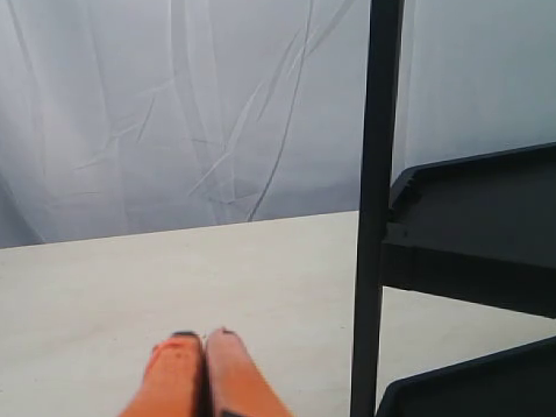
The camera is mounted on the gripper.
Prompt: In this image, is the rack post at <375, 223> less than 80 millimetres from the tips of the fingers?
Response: No.

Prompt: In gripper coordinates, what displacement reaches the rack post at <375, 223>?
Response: 82 millimetres right / 25 millimetres down / 151 millimetres forward.

